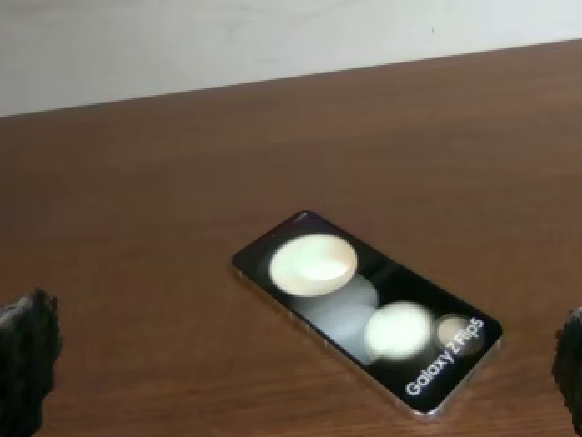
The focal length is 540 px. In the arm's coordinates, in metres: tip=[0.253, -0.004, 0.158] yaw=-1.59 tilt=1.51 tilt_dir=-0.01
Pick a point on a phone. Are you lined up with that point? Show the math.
Phone: pixel (412, 334)
Spot straight below the gripper: below the image
Error right in the image ≈ 0.026 m
Error up in the image ≈ 0.137 m
Image right, in the arm's axes = (cos(yaw), sin(yaw)) = (cos(-1.59), sin(-1.59)) = (-0.019, -1.000)
Image up, in the arm's axes = (-sin(yaw), cos(yaw)) = (1.000, -0.019)
Move = error right × image right + error up × image up = 0.026 × (-0.019, -1.000) + 0.137 × (1.000, -0.019) = (0.137, -0.029) m
Goal = tip + move = (0.253, -0.004) + (0.137, -0.029) = (0.390, -0.033) m
Distance to move = √(0.137² + (-0.029)²) = 0.140 m
Lined up (within 0.02 m)? 0.140 ≥ 0.02, so no
